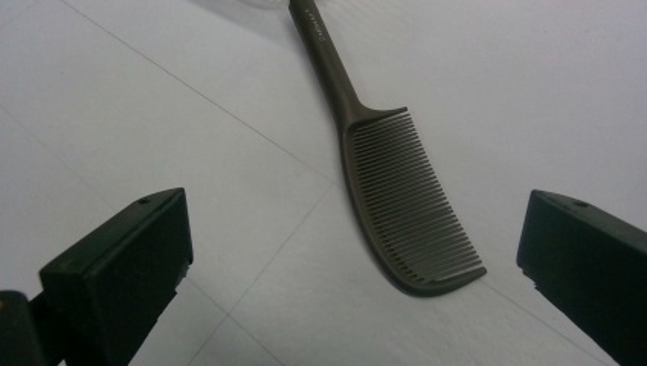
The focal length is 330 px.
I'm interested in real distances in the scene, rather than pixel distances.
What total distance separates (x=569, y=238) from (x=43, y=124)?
30.1cm

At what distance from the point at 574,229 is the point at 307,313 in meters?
0.131

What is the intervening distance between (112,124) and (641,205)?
1.067 feet

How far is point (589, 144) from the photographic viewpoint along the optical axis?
0.194m

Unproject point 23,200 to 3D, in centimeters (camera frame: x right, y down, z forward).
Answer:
(-19.0, 1.1, 20.9)

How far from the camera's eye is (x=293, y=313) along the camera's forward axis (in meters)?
0.173

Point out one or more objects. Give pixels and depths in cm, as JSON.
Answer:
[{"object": "long slim handle", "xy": [328, 57], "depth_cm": 21.3}]

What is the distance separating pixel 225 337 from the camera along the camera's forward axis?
6.74 inches

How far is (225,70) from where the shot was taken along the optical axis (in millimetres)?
236

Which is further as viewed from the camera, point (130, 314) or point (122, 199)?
point (122, 199)

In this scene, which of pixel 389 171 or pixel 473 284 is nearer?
pixel 473 284

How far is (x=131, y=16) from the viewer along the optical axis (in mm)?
265

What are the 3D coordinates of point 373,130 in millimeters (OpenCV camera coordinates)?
(30, -32, 201)

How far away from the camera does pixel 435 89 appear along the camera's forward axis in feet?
0.710

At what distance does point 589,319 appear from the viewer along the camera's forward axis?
0.233 ft

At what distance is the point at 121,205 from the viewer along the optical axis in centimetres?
20.3

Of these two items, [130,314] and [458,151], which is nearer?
[130,314]

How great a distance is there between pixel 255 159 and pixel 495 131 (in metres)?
0.148
